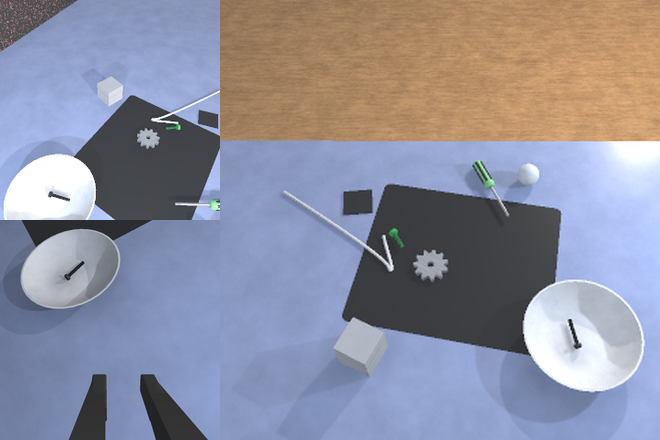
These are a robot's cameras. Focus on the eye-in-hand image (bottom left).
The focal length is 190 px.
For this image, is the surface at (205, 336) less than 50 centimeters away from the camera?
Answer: Yep.
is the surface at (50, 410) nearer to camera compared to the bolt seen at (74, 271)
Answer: Yep.
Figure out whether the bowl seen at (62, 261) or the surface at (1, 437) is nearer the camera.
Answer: The surface at (1, 437).
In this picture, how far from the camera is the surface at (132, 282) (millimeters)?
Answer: About 326 millimeters.
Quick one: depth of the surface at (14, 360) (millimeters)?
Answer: About 292 millimeters.
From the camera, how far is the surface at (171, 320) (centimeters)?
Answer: About 28.7 centimeters.
